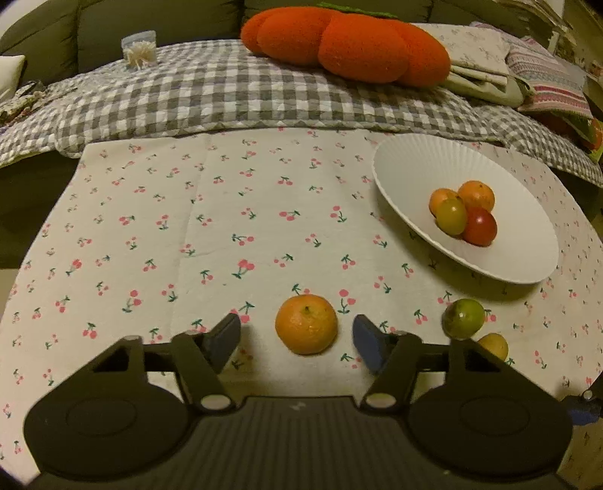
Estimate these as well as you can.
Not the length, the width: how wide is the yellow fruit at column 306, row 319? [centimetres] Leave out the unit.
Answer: 3.6
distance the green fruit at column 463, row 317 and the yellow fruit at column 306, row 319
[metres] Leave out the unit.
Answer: 0.107
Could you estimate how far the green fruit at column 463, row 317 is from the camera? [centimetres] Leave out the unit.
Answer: 16.1
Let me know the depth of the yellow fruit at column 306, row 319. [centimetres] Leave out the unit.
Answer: 15.3
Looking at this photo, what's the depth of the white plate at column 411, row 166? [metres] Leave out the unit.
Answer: 0.267
